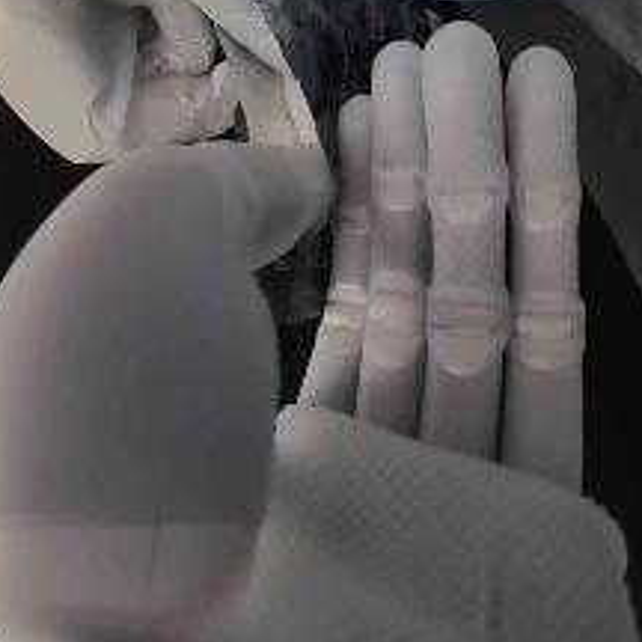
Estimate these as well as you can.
Given pixel (604,156) and pixel (16,147), the farther one from the lens is pixel (16,147).
Pixel (589,263) appears at a camera distance of 0.283 m.
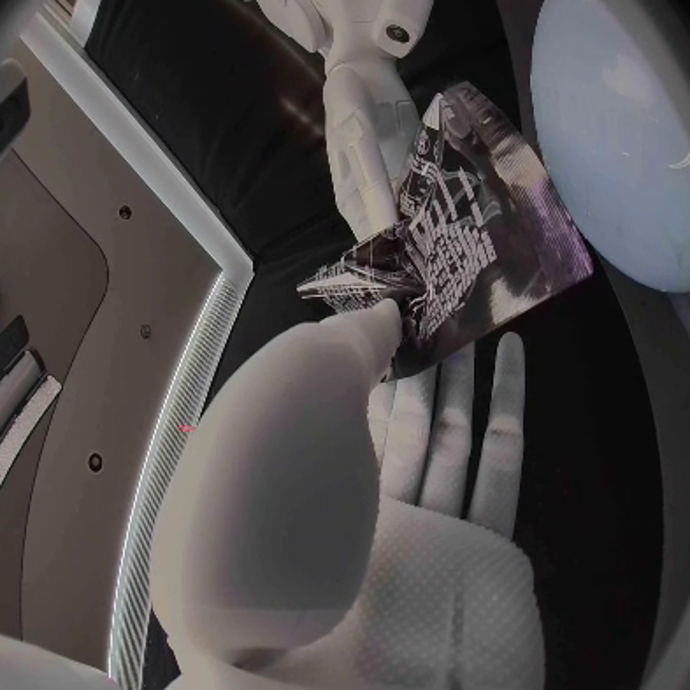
Given pixel (318,174) and pixel (260,278), the farther one from the lens is pixel (260,278).
Pixel (162,283) appears at a camera distance of 1.053 m.
